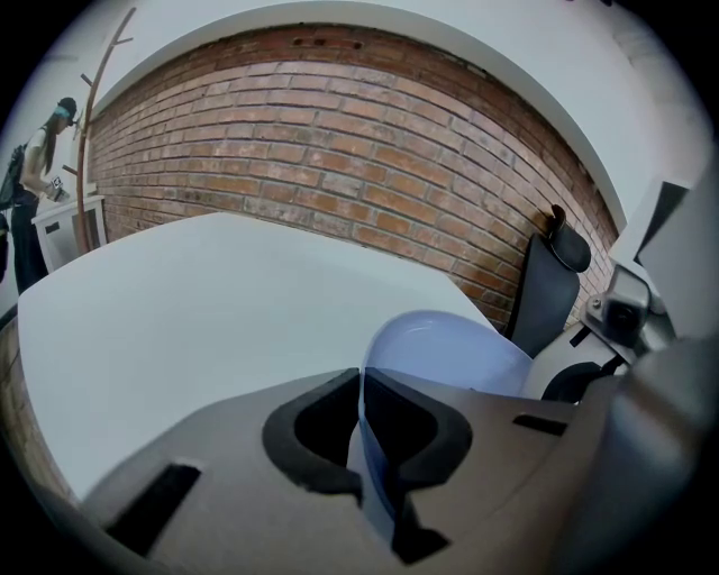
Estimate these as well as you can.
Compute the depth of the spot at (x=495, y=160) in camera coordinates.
37.2 cm
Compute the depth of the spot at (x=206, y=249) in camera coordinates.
24.3 cm
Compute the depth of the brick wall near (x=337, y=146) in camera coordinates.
39.4 cm
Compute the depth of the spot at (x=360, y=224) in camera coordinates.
49.0 cm
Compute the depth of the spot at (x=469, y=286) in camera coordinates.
56.8 cm
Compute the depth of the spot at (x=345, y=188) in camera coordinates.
44.6 cm
